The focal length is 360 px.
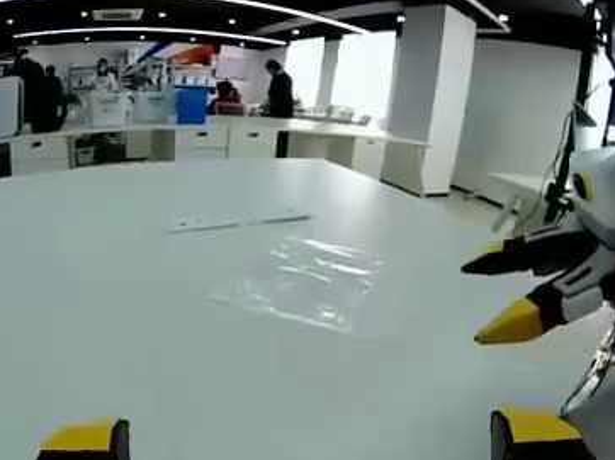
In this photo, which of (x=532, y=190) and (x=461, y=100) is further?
(x=461, y=100)

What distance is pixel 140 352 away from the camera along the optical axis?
0.307 m

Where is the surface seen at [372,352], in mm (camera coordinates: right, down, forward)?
(69, 128, 360)

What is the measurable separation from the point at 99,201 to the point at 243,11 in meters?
6.489

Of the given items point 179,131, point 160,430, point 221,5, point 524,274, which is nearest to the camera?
point 160,430

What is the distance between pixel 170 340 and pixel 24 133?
7.921 feet

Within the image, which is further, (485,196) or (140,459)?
(485,196)

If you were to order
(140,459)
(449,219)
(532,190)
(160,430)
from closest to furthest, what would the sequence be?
1. (140,459)
2. (160,430)
3. (449,219)
4. (532,190)

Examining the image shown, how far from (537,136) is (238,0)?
15.275 ft

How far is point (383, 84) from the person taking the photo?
5271 millimetres

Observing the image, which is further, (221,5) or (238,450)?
(221,5)

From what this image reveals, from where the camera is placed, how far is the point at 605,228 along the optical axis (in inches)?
7.68

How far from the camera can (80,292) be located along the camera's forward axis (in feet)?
1.238

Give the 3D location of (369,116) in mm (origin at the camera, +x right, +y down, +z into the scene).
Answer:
(915, -1697, 5122)

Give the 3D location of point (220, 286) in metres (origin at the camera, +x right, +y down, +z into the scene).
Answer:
(-0.112, 0.071, 0.446)

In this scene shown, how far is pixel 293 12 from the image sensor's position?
16.752 feet

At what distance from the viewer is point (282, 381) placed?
0.306 meters

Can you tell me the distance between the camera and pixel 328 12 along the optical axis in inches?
206.15

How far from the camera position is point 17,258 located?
41.7cm

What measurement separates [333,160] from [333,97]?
10.435 ft

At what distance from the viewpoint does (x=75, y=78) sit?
4.991 m

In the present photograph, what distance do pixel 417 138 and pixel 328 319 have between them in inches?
168.65

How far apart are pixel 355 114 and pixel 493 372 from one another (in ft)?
17.805
